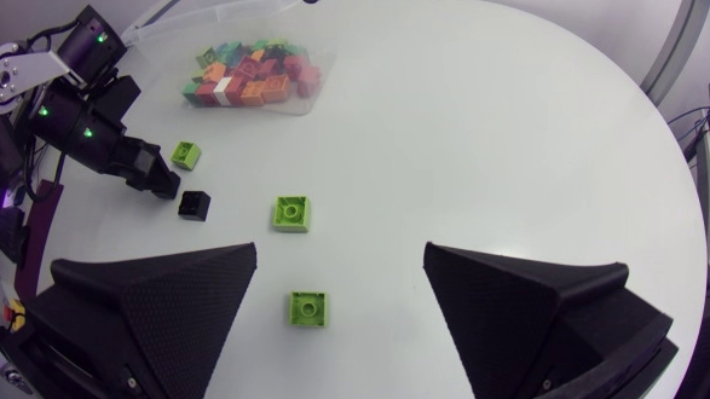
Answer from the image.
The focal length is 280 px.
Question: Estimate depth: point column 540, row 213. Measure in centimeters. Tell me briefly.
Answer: The depth of point column 540, row 213 is 25.8 centimetres.

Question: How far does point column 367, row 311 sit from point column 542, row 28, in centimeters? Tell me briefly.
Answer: Measured point to point, point column 542, row 28 and point column 367, row 311 are 64.7 centimetres apart.

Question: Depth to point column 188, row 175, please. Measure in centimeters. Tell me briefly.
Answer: The z-distance from the camera to point column 188, row 175 is 32.1 centimetres.

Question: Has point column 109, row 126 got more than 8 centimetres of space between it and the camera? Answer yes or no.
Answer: yes

